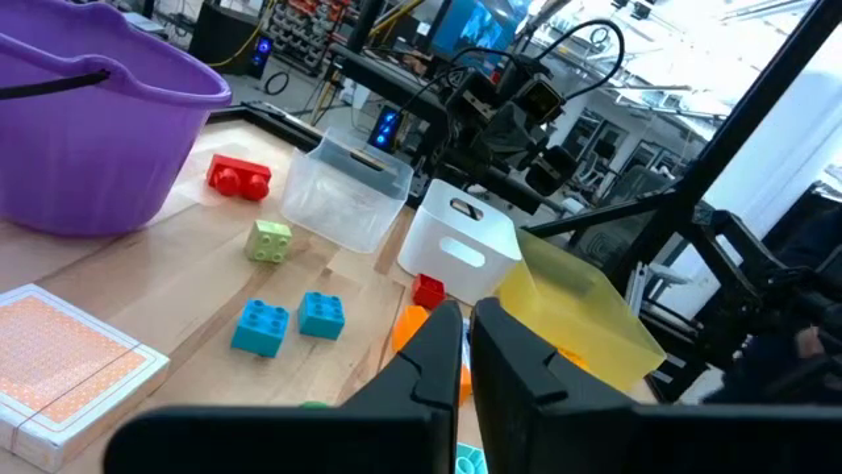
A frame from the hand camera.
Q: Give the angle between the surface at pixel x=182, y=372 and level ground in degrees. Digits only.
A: 0
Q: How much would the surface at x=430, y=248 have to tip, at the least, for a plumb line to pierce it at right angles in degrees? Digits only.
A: 87
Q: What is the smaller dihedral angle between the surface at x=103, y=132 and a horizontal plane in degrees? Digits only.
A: 74
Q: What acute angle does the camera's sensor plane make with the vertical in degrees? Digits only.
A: 21
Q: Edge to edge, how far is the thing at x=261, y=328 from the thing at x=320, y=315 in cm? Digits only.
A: 2
